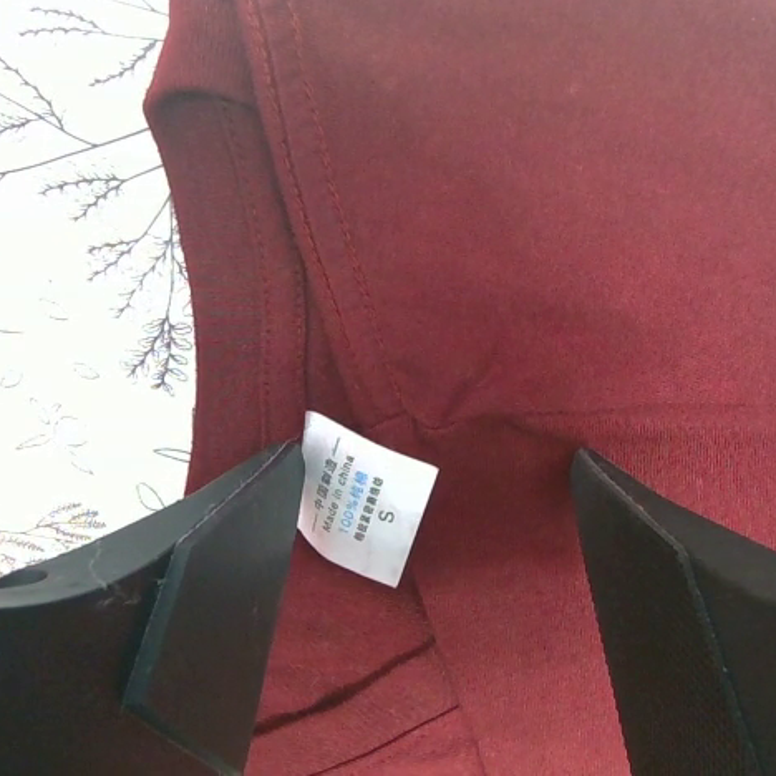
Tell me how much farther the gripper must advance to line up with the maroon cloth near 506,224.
approx. 1.2 in

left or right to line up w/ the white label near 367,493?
left

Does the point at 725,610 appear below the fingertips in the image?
yes

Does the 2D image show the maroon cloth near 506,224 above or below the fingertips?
above

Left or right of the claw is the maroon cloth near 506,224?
right

